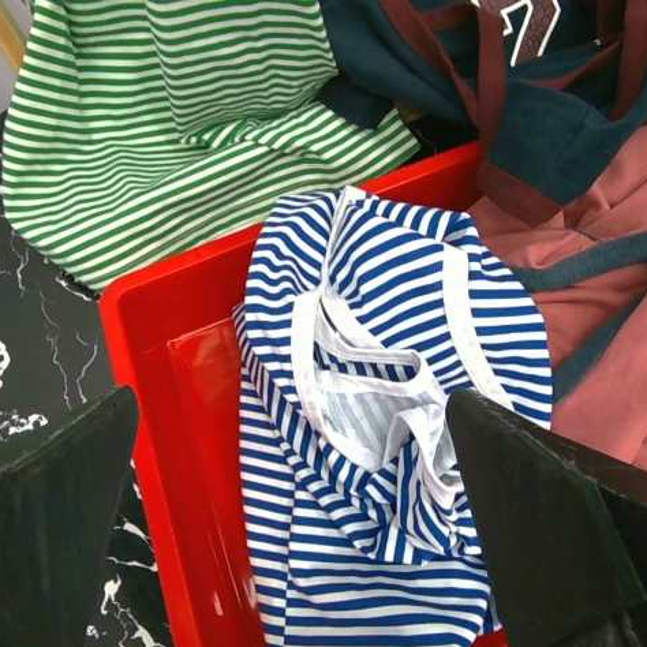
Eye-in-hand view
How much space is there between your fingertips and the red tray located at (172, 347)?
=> around 27.7cm
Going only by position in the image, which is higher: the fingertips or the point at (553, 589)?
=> the fingertips
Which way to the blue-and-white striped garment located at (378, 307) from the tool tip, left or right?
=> right
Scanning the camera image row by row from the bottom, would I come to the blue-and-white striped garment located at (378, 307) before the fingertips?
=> no
